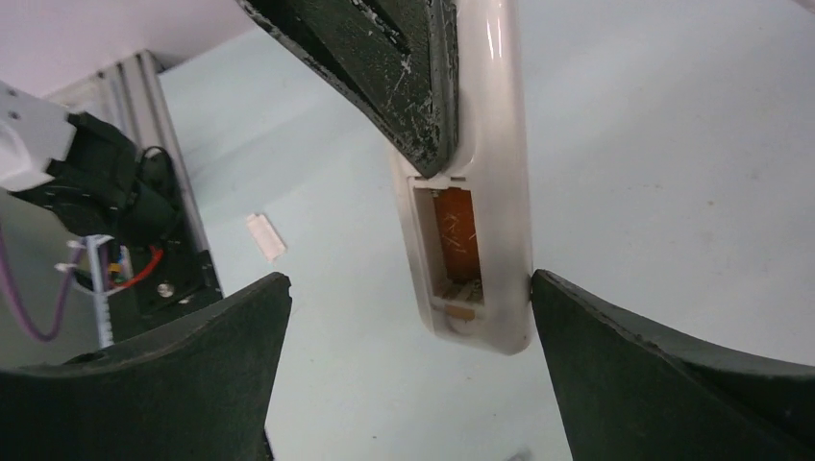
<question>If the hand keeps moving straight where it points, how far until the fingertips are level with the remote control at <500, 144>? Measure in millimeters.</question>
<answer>12 mm</answer>
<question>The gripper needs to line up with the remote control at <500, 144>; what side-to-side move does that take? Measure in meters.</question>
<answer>0.026 m to the right</answer>
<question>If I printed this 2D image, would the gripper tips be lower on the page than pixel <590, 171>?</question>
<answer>yes</answer>
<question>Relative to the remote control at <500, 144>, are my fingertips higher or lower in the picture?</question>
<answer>lower</answer>
